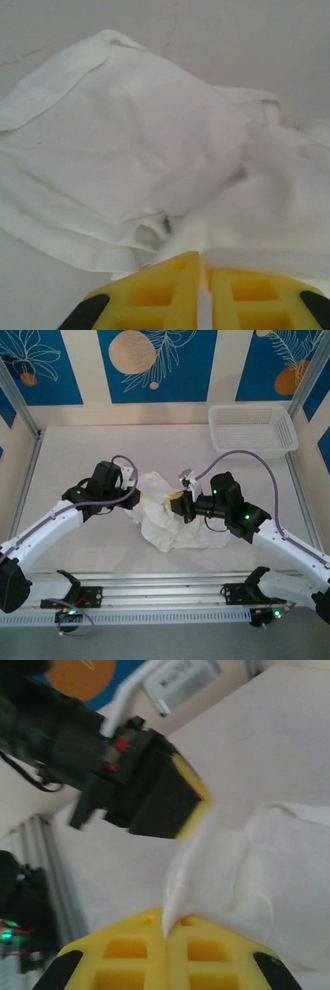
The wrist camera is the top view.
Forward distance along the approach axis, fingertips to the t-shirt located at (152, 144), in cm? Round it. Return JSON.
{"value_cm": 18}
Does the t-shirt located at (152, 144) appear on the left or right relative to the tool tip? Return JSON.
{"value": "left"}
